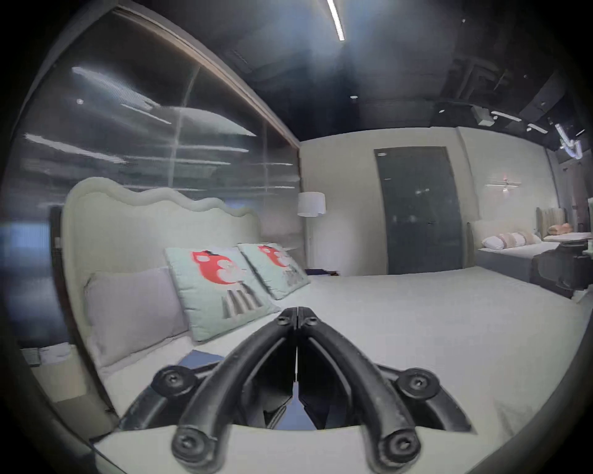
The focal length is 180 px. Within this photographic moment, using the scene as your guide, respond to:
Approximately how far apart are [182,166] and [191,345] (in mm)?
1046

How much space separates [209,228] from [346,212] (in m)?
2.308

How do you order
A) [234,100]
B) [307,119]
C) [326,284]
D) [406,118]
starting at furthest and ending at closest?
[307,119] → [406,118] → [234,100] → [326,284]

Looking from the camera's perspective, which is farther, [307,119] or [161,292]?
[307,119]

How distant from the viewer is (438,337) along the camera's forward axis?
35.1cm

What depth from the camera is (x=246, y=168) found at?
1642 millimetres

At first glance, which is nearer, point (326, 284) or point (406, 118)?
point (326, 284)

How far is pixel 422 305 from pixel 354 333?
1.176ft

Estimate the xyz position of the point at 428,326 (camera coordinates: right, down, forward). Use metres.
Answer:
(0.429, 0.291, 0.422)

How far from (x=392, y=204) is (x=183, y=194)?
281.2 cm

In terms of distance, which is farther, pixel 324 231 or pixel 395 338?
pixel 324 231

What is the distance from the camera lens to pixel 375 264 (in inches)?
105.72

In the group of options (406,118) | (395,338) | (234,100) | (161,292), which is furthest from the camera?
(406,118)

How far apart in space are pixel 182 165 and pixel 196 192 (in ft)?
0.710

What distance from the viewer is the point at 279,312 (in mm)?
731

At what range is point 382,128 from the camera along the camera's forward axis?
100.28 inches

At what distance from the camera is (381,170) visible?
8.635ft

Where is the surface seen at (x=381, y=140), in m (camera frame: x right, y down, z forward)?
(1.513, -1.735, 2.590)

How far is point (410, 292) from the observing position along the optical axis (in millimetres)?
781

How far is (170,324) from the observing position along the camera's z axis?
445mm

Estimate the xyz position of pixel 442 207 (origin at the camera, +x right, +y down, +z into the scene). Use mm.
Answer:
(2411, -499, 2233)

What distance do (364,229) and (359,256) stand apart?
454 mm

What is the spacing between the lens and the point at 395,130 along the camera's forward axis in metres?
2.475
